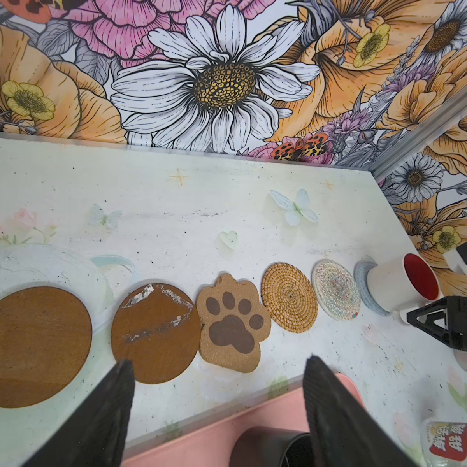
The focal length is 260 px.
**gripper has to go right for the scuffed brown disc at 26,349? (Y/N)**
N.

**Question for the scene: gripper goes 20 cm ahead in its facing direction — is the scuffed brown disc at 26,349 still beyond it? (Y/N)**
N.

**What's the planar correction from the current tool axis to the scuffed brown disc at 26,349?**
Left 19.5 cm, down 13.7 cm.

